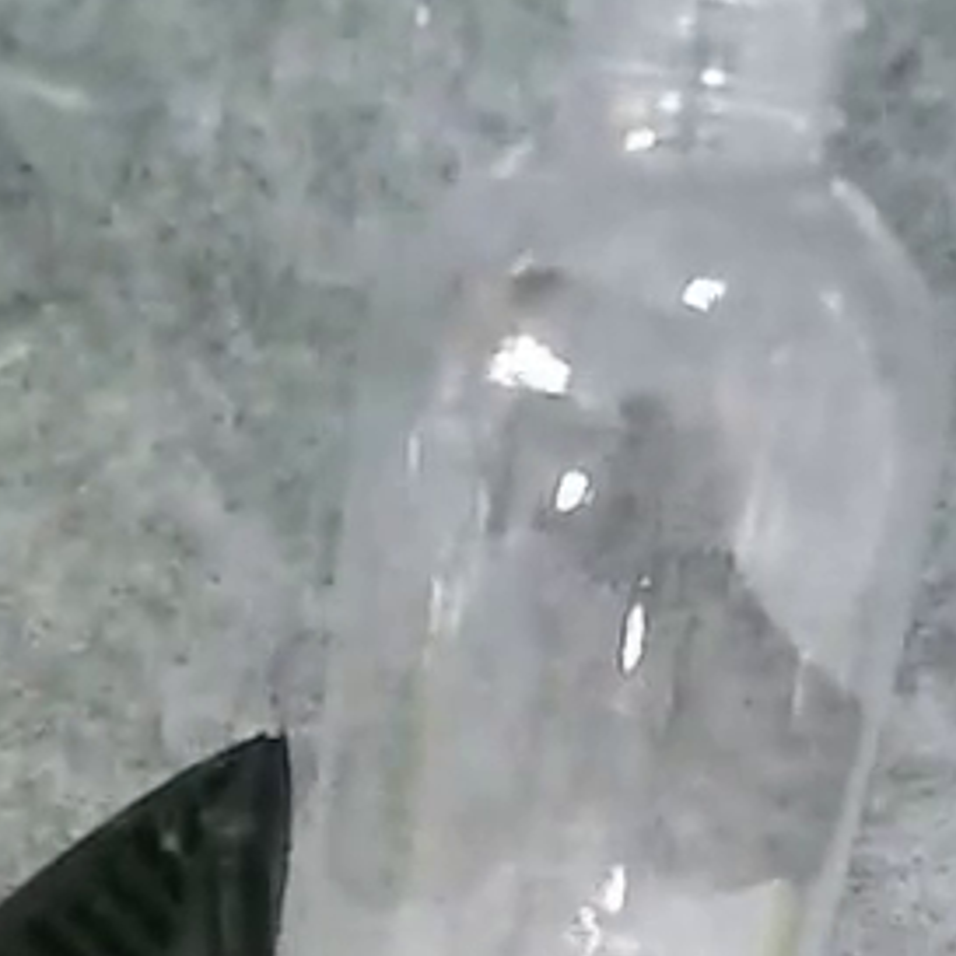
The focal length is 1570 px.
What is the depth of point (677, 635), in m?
0.137
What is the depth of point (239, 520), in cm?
14.0
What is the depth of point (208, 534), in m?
0.140
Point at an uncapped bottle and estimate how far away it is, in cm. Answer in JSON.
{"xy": [628, 478], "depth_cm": 13.4}
